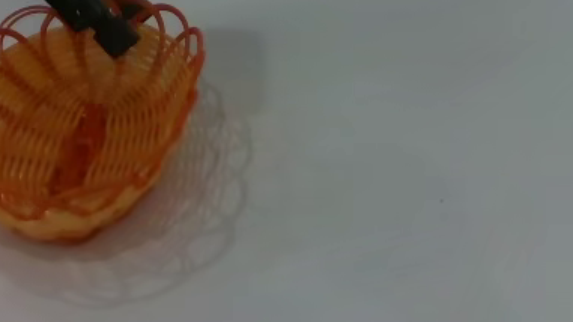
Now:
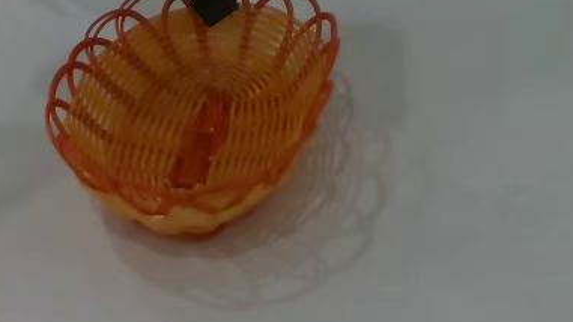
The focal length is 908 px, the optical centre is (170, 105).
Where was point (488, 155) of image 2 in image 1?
[410, 170]
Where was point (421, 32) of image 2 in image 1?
[352, 53]
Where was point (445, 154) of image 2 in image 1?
[370, 169]
